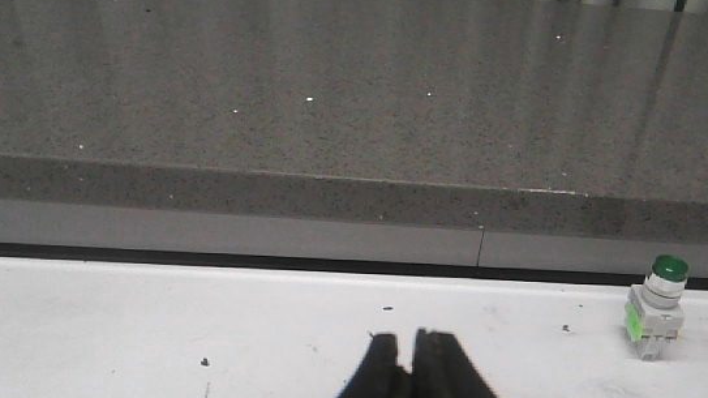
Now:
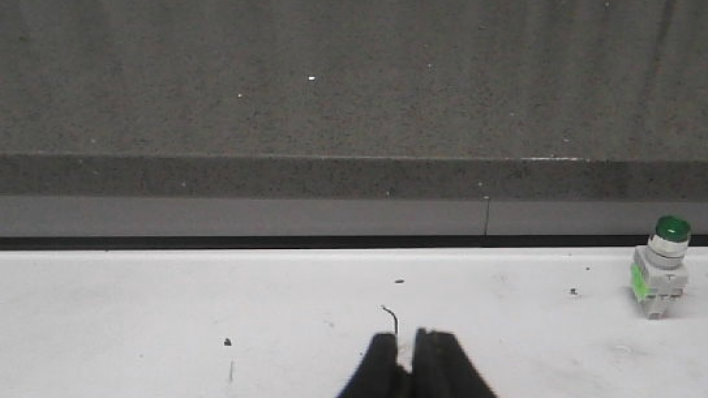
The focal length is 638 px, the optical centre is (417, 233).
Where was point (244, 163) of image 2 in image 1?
[235, 178]
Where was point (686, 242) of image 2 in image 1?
[683, 282]
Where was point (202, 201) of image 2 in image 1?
[189, 215]
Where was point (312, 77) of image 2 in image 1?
[310, 98]
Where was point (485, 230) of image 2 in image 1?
[478, 261]
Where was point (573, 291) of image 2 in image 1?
[565, 328]
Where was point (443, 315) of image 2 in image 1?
hidden
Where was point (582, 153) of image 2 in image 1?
[580, 187]
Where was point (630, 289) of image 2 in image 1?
[624, 328]
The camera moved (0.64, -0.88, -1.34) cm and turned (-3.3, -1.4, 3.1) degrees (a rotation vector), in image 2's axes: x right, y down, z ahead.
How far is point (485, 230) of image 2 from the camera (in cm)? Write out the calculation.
Match in image 1: (478, 261)
Lens distortion: small
Corrected for the turn = (478, 261) rotated by (3.3, 1.4, -3.1) degrees = (494, 221)
Disparity in x = 494 - 485 = 9 px, too small to triangulate
Estimated depth ≈ 57.7 cm
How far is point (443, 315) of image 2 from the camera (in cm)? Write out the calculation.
Match in image 1: hidden, so can't triangulate
Estimated depth ≈ 50.9 cm
